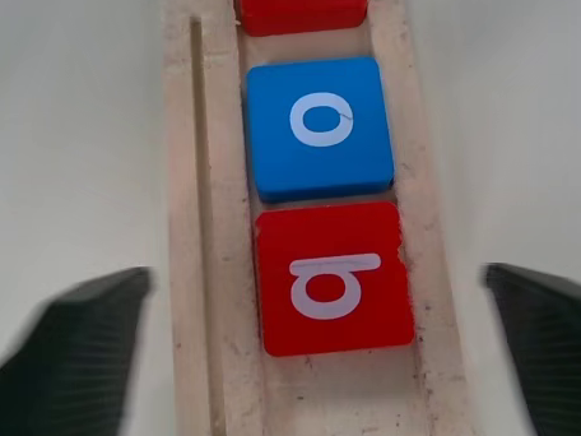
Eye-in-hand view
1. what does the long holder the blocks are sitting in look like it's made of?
it looks like it's made of pale wood.
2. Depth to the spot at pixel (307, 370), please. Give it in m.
~0.105 m.
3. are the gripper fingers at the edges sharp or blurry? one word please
blurry
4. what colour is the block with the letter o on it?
blue with a white letter
